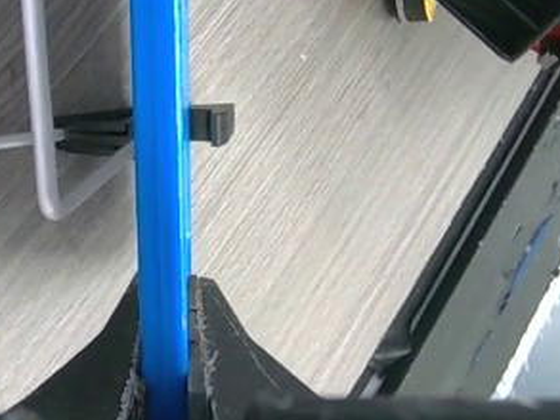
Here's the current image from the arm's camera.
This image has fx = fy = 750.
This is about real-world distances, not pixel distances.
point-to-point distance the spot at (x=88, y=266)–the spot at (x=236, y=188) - 8cm
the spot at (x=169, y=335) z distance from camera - 10cm
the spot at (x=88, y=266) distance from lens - 30cm
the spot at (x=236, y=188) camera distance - 35cm
